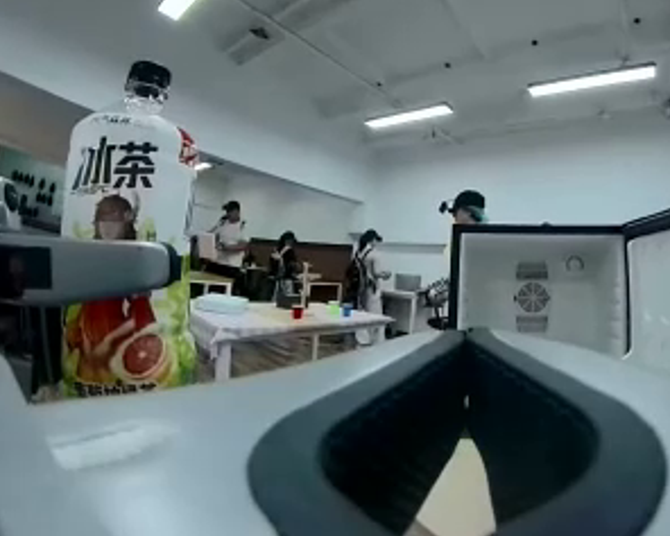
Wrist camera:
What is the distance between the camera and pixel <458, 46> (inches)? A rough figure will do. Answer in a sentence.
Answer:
Pixel <458, 46> sits 119 in from the camera.
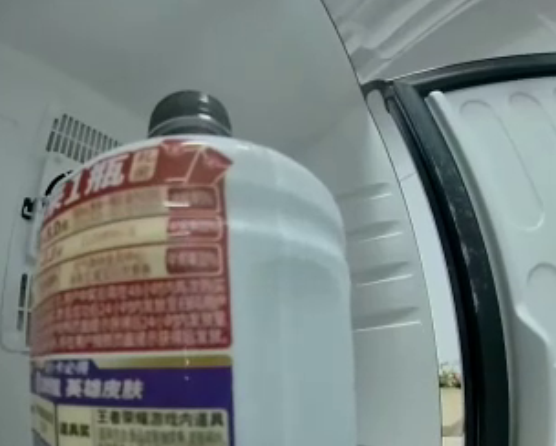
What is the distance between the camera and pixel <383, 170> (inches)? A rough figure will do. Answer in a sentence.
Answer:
Pixel <383, 170> sits 11 in from the camera.
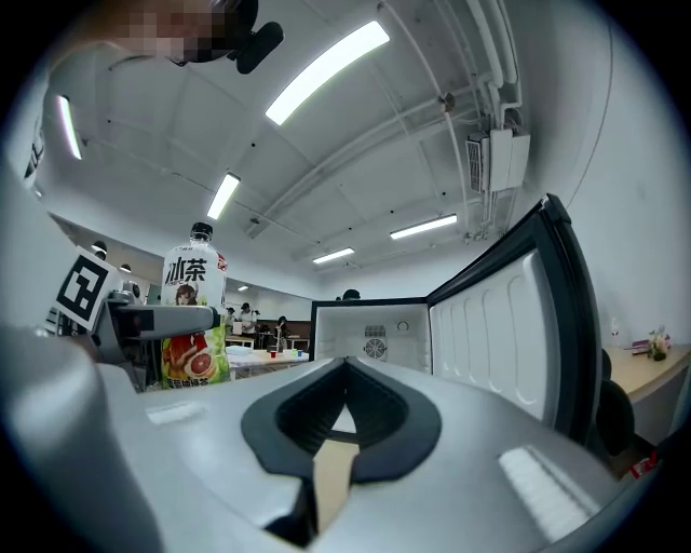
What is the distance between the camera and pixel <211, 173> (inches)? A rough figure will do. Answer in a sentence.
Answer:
Pixel <211, 173> sits 90 in from the camera.
